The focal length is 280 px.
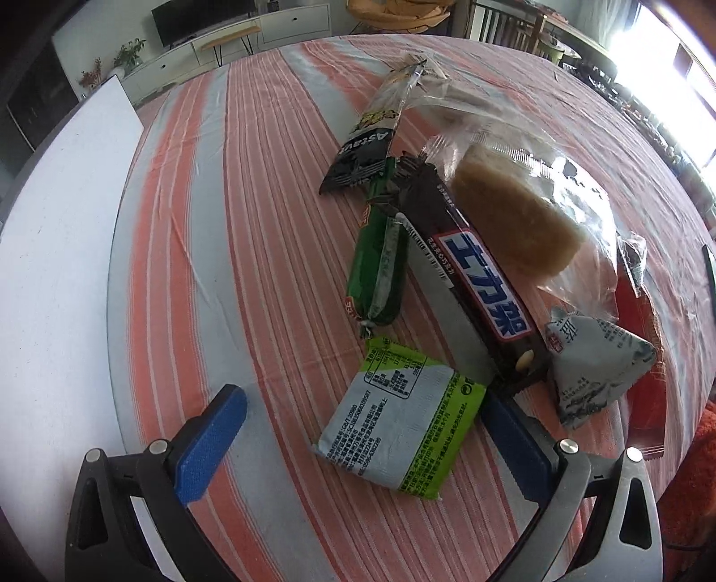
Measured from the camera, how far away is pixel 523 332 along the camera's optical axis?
0.09 metres

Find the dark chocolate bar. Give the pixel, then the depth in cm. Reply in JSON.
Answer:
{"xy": [474, 278], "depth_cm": 9.2}

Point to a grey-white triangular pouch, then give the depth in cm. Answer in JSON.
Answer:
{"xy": [595, 363], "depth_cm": 8.6}

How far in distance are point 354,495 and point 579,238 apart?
0.487 feet

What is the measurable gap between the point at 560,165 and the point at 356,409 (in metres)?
0.16

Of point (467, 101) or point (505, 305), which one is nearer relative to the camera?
point (505, 305)

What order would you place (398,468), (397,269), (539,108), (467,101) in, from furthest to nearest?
(539,108), (467,101), (397,269), (398,468)

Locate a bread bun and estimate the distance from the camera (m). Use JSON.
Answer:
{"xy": [514, 223], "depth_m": 0.102}

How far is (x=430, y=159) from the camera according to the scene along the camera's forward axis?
0.11 meters

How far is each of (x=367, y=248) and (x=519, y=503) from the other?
5.56 inches

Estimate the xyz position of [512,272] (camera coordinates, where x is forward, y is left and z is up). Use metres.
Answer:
(0.128, -0.079, 0.018)

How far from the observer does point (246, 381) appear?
114 mm

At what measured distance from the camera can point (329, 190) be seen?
0.15 meters

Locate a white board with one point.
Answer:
(53, 268)

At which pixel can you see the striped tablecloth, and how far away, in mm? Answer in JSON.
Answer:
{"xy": [251, 223], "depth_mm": 145}

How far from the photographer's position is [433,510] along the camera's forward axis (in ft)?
0.30

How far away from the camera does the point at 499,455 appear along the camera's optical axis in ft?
0.33

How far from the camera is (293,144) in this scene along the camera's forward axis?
0.562 ft

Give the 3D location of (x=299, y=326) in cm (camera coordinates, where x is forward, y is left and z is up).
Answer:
(12.3, 2.8, -0.9)

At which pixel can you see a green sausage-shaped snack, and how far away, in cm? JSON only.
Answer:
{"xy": [381, 268], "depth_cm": 11.0}

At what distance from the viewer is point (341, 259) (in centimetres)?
13.5

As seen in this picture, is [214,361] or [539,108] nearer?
[214,361]

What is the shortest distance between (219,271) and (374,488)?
13.1 cm
